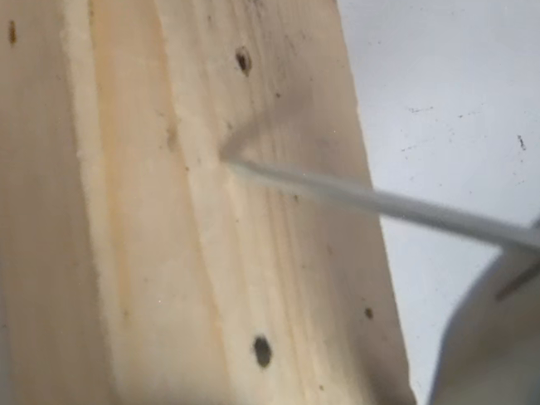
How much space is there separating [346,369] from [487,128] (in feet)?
0.687

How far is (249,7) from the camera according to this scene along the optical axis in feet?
0.385

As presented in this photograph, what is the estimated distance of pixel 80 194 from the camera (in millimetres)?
83

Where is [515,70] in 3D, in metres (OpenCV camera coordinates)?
(0.132, -0.070, 0.340)

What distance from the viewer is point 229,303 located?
0.099 meters

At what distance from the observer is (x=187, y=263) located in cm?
9.4

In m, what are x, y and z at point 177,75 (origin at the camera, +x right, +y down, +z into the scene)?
(-0.017, -0.022, 0.099)

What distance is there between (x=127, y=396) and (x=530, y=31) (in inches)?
14.08

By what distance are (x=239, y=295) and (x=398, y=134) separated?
0.485 feet

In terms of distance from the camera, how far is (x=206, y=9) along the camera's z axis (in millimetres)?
108

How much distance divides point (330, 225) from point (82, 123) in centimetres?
6.0

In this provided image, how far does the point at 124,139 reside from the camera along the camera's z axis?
0.288 ft

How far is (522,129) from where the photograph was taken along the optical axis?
1.080 ft

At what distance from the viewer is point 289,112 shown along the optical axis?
121 mm

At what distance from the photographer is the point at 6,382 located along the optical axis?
105 mm

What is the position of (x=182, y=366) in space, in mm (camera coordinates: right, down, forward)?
(-15, 24, 89)
